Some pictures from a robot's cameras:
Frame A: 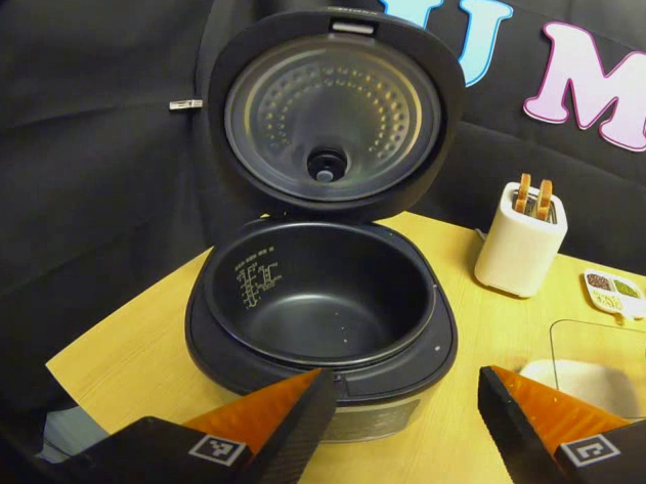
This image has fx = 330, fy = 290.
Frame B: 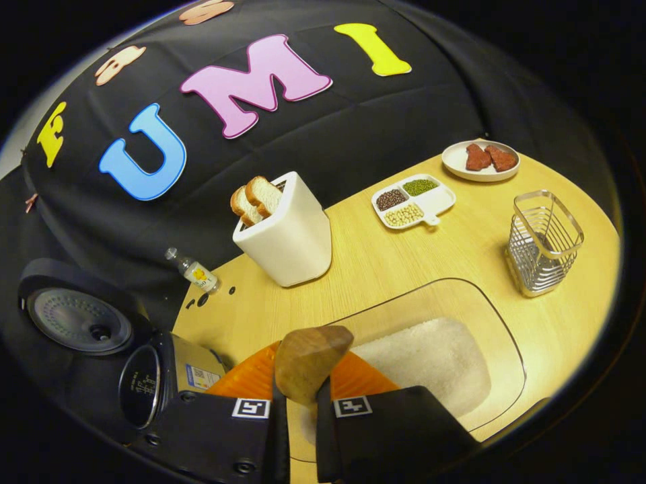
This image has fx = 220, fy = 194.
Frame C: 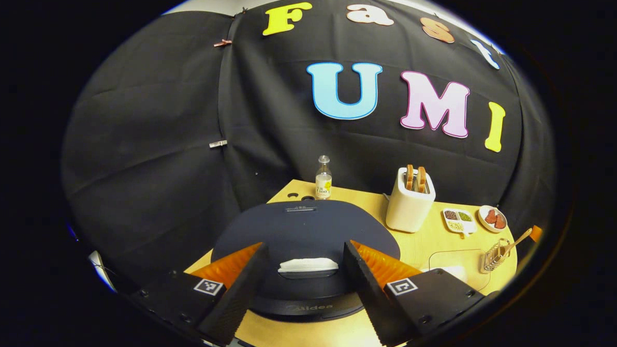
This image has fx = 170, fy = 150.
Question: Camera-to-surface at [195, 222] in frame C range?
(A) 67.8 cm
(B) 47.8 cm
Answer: A

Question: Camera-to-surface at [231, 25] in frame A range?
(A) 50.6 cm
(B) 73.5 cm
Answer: B

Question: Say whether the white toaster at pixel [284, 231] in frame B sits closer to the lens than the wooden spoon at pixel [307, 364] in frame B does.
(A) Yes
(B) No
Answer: B

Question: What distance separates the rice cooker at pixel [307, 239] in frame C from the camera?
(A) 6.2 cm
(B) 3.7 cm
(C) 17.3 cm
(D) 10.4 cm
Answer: C

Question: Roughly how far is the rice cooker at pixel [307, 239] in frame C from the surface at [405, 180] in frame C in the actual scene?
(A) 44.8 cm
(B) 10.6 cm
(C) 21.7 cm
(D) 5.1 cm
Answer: A

